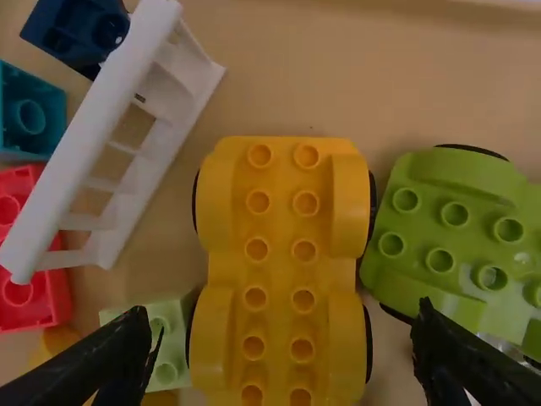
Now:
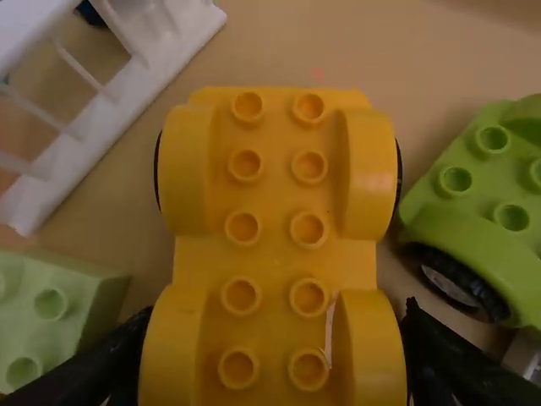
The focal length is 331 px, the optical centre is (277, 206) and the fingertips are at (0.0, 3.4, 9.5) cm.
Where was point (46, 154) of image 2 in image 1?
[107, 210]
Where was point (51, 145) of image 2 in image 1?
[109, 203]
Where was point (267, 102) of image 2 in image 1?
[275, 153]
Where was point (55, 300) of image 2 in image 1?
[161, 323]
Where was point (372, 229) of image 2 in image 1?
[352, 250]
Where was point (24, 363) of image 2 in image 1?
[163, 366]
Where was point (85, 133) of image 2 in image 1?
[134, 187]
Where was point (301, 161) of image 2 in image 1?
[299, 200]
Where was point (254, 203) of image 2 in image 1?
[264, 231]
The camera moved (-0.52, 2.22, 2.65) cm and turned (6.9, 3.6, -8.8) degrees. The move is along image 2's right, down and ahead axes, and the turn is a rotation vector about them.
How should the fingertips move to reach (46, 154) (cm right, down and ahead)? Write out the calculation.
Same point in image 1: (107, 210)
Lens distortion: small
Corrected for the turn = (107, 210) rotated by (-6.9, -3.6, 8.8) degrees = (77, 222)
Shift in y = 222 − 154 = 68 px
Pixels from centre = 222 − 206 = 16 px
Depth = (focal length × move down − pixels from centre × move ahead) ÷ shift = (331 × 2.22 − 16 × 2.65) ÷ 68 = (734.82 − 42.4) ÷ 68 = 692.42 ÷ 68 = 10.2 cm
Right of the camera = (x − centre x) × depth ÷ focal length = (46 − 277) × 10.2 ÷ 331 = -7.1 cm
Down from the camera = (y − centre y) × depth ÷ focal length = (154 − 206) × 10.2 ÷ 331 = -1.6 cm
Offset = (right, down, depth) − fingertips = (-7.1, -1.6, 10.2) − (0.0, 3.4, 9.5) = (-7.1, -5.0, 0.7) cm
Between the fingers? no
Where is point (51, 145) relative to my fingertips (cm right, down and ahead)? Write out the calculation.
Same point in image 1: (109, 203)
Lens distortion: small
Corrected for the turn = (109, 203) rotated by (-6.9, -3.6, 8.8) degrees = (81, 215)
Shift in y = 215 − 145 = 70 px
Pixels from centre = 215 − 206 = 9 px
Depth = (focal length × move down − pixels from centre × move ahead) ÷ shift = (331 × 2.22 − 9 × 2.65) ÷ 70 = (734.82 − 23.85) ÷ 70 = 710.97 ÷ 70 = 10.2 cm
Right of the camera = (x − centre x) × depth ÷ focal length = (51 − 277) × 10.2 ÷ 331 = -7.0 cm
Down from the camera = (y − centre y) × depth ÷ focal length = (145 − 206) × 10.2 ÷ 331 = -1.9 cm
Offset = (right, down, depth) − fingertips = (-7.0, -1.9, 10.2) − (0.0, 3.4, 9.5) = (-7.0, -5.3, 0.7) cm
Between the fingers? no
